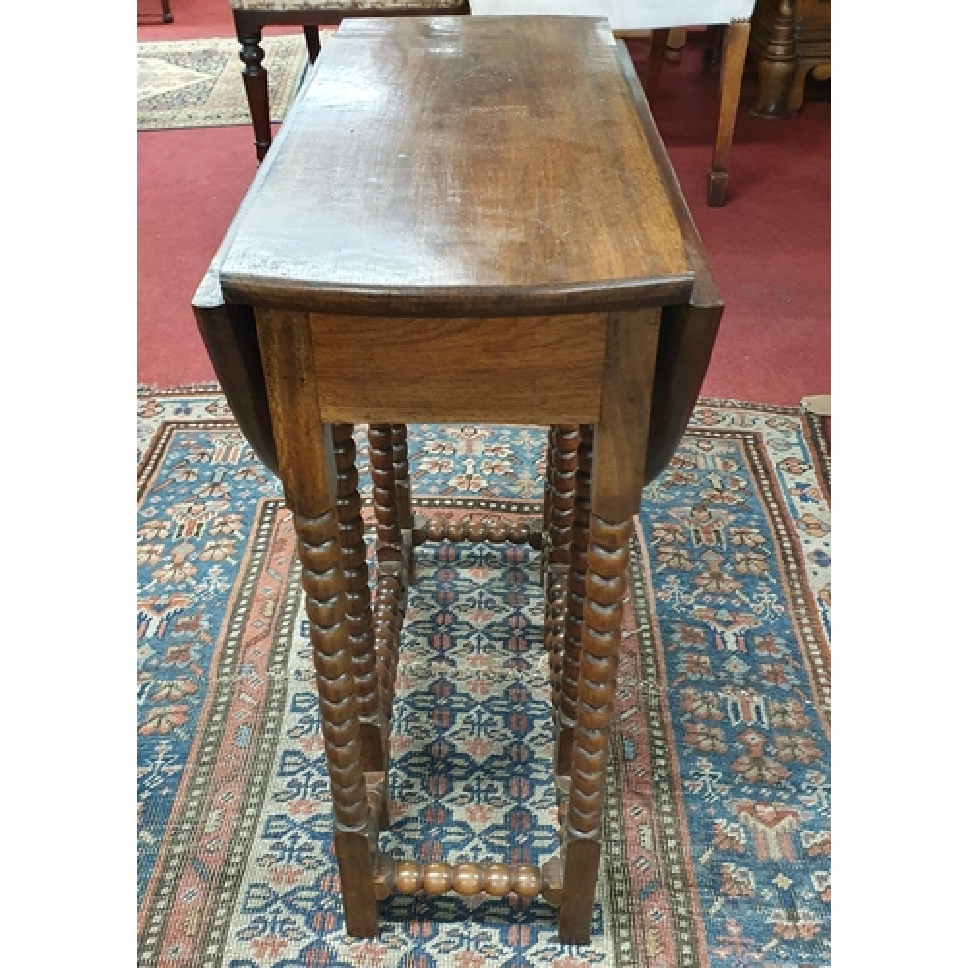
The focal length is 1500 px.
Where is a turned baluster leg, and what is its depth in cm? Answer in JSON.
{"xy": [605, 601], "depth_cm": 150.3}
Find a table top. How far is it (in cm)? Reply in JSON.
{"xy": [459, 179], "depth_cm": 146.0}
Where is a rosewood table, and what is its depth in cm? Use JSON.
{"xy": [465, 320], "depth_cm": 134.0}
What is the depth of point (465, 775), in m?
1.981
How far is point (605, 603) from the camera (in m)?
1.505
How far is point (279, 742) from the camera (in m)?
2.031
